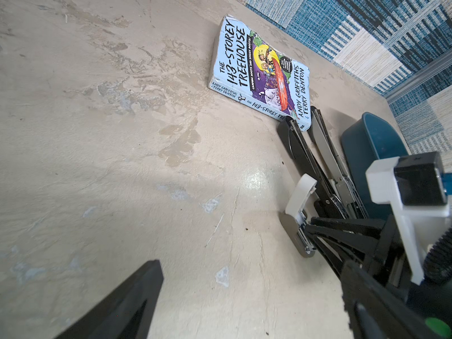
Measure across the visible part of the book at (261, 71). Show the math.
Actual size ≈ 19.7 cm
Edge pixels: (213, 49), (309, 93)
Size in pixels = √((309 - 213)² + (93 - 49)²) = 106 px
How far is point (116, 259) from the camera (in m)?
0.158
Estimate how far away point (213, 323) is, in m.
0.174
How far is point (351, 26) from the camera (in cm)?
56.8
